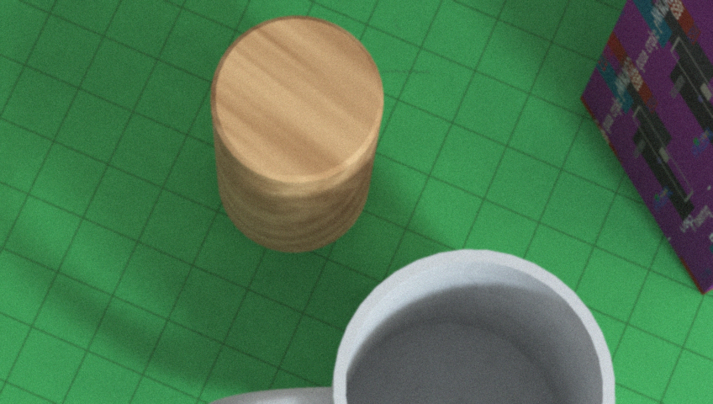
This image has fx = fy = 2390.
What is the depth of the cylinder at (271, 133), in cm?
60.8
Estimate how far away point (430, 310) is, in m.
0.657
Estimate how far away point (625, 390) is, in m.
0.683
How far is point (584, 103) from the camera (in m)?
0.698
